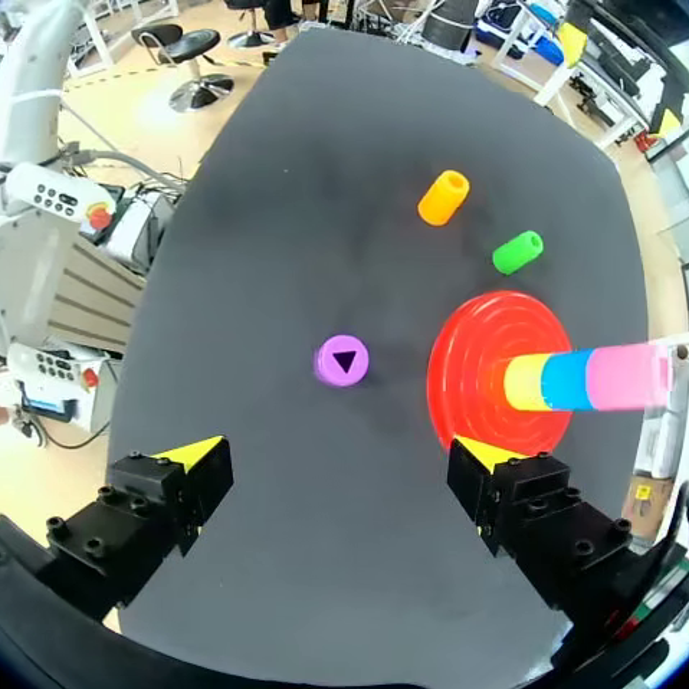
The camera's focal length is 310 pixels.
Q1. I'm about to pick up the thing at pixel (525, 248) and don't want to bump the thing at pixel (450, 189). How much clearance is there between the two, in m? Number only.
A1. 0.058

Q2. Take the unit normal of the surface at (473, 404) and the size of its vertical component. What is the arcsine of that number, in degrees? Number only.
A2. 88

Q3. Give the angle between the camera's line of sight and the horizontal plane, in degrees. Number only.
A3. 80

